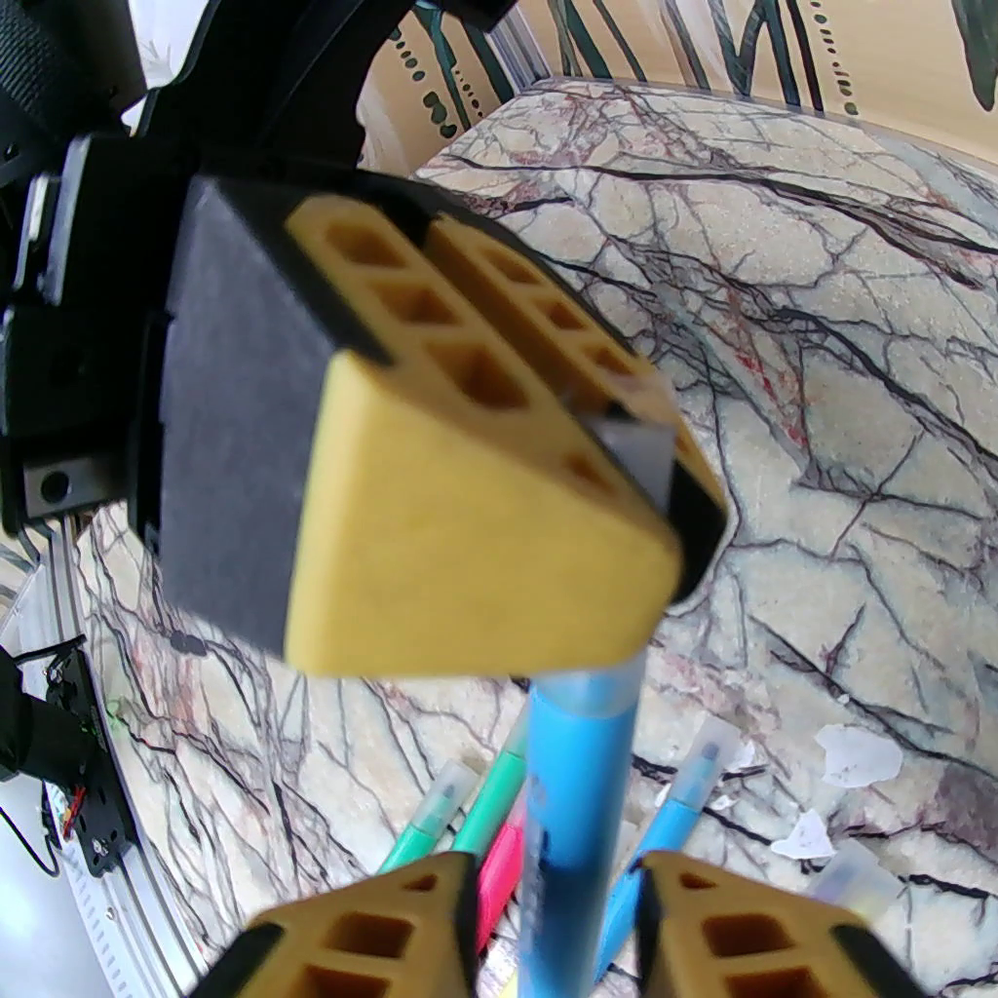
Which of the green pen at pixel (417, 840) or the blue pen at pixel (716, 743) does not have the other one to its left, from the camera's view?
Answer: the green pen
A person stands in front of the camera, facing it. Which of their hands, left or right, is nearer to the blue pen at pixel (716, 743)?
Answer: left
